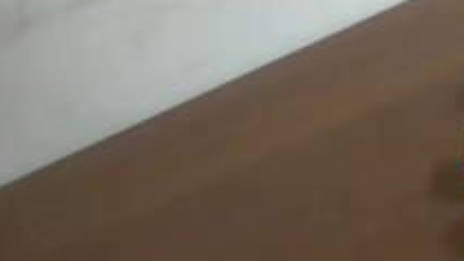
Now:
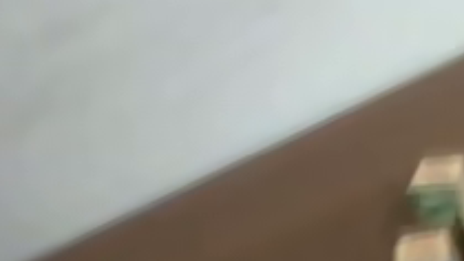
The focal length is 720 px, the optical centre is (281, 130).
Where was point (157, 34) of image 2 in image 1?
out of view
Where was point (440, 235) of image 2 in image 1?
out of view
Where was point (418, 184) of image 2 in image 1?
out of view
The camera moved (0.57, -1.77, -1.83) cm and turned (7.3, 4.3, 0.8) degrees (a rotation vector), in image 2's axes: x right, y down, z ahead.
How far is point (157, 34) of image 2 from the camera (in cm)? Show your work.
In image 1: out of view, so can't triangulate
Depth ≈ 60.3 cm
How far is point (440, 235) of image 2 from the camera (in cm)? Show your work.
In image 1: out of view, so can't triangulate
Depth ≈ 39.0 cm
